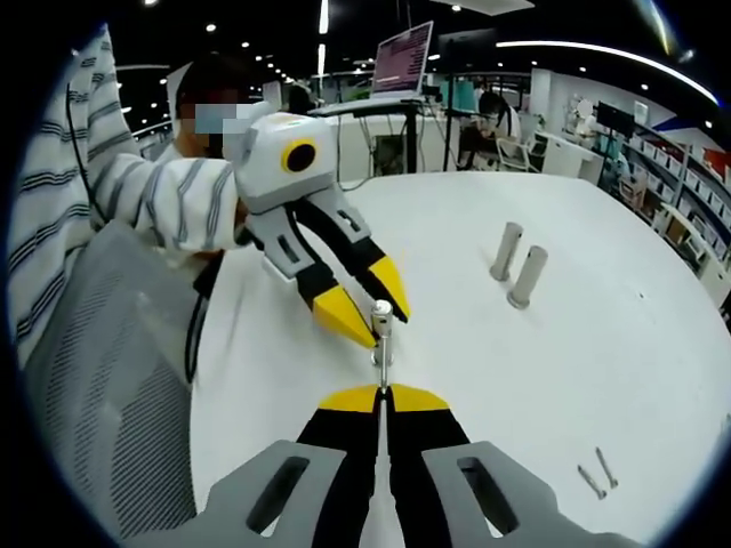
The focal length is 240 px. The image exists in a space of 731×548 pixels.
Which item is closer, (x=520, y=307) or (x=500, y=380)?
(x=500, y=380)

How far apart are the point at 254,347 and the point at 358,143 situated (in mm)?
1589

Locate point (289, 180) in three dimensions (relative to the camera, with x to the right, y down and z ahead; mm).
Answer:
(-61, -69, 152)

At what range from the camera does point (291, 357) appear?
0.19 m

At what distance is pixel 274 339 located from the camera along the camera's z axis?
20.3 centimetres

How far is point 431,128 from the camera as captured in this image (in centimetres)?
164.5

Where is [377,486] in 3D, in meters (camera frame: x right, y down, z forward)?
(0.000, 0.132, 0.113)

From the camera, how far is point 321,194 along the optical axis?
0.616ft

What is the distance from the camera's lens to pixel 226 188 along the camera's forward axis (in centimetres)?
18.1

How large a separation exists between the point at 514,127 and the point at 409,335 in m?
2.26

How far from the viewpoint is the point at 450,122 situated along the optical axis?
1475 millimetres

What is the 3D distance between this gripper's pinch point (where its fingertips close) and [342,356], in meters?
0.07

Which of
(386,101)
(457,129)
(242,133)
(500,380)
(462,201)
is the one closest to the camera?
(242,133)

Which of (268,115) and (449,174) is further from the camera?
(449,174)

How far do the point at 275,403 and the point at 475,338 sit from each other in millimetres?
174

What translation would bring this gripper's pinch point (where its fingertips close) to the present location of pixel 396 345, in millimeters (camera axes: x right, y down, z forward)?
(13, -7, 71)

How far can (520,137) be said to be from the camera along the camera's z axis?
162.0cm

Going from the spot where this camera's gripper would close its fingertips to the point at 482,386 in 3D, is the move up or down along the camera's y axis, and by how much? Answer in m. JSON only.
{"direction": "down", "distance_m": 0.021}

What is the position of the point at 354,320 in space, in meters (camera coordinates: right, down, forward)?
(-0.014, 0.025, 0.150)

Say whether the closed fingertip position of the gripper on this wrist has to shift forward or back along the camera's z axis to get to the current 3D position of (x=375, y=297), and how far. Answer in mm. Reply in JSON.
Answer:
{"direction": "forward", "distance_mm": 53}

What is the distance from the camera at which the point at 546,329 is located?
0.19 metres

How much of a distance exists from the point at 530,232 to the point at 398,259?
230mm

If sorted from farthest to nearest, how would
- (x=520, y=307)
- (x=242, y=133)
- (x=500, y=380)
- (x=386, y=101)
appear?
(x=386, y=101), (x=520, y=307), (x=500, y=380), (x=242, y=133)

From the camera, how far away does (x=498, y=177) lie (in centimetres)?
51.9

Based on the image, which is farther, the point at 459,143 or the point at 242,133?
the point at 459,143

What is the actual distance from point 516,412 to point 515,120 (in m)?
2.31

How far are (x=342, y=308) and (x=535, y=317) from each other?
19.1 centimetres
